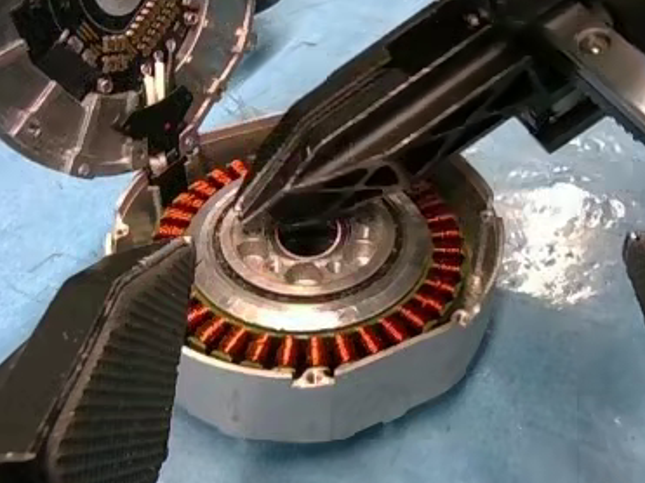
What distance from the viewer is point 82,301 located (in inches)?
3.06

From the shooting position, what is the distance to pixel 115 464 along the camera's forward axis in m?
0.076

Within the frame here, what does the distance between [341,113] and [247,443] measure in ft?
0.276

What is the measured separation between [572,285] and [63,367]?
6.94 inches

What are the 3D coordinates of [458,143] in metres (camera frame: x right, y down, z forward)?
(0.029, -0.021, 0.145)

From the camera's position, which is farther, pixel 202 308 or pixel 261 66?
pixel 261 66

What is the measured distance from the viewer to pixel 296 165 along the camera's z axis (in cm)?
15.1

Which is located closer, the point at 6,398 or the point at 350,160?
the point at 6,398

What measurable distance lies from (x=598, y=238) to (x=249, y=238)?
12.9cm

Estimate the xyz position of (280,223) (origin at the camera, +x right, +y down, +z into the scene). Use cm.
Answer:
(-0.9, -0.4, 15.5)

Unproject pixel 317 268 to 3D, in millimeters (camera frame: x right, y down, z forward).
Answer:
(-1, 6, 155)

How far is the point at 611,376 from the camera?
0.188 meters

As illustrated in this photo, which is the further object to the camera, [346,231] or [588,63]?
[346,231]

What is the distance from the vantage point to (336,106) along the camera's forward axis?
15.0 centimetres

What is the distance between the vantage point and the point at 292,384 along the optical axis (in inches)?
5.53

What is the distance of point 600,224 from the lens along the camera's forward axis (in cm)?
23.1

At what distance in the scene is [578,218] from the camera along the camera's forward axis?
0.234 meters

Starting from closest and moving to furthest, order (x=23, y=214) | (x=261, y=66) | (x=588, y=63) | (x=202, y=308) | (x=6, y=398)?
1. (x=6, y=398)
2. (x=588, y=63)
3. (x=202, y=308)
4. (x=23, y=214)
5. (x=261, y=66)

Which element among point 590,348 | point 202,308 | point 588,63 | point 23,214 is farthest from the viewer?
point 23,214

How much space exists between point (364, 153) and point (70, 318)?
0.082 metres

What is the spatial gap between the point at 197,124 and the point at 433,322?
0.078 m

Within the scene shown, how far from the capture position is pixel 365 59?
0.507 feet

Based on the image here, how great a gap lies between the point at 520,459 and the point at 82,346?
0.435 ft
